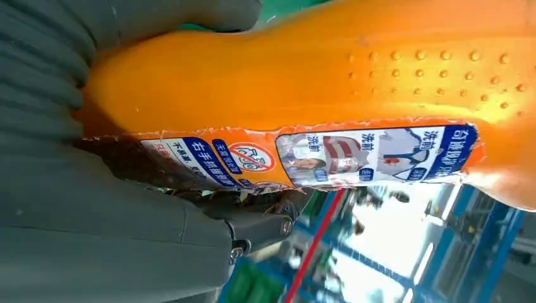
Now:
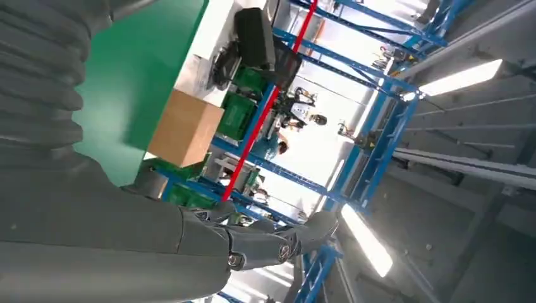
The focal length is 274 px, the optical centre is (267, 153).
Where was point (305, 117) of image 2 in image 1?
[384, 193]
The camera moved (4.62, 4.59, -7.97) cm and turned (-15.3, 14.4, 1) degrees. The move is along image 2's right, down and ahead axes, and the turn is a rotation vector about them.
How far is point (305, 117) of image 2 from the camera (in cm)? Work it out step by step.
In image 1: (384, 193)
Lens distortion: small
Corrected for the turn = (384, 193) rotated by (15.3, -14.4, -1) degrees = (309, 117)
Parallax in x = 309 - 305 = 4 px, too small to triangulate
Estimated depth: about 435.7 cm
